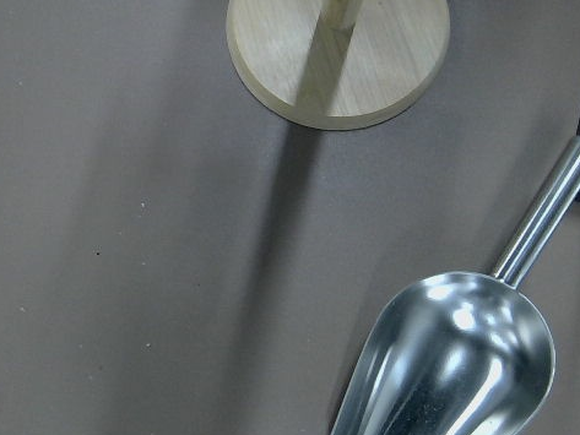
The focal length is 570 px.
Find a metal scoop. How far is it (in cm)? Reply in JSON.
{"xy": [455, 368], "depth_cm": 32.4}
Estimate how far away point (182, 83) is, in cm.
39.1
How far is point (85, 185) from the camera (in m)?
0.382
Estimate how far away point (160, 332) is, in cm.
36.3
